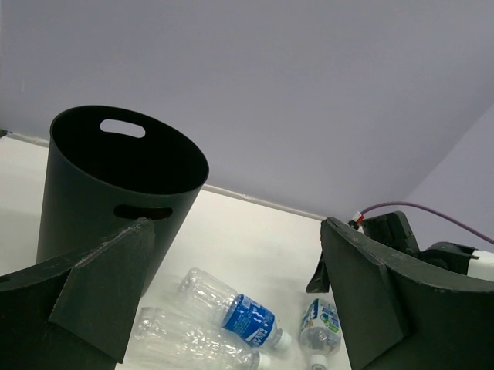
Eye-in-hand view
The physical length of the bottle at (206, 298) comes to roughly twenty-one centimetres.
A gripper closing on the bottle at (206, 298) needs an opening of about six centimetres.
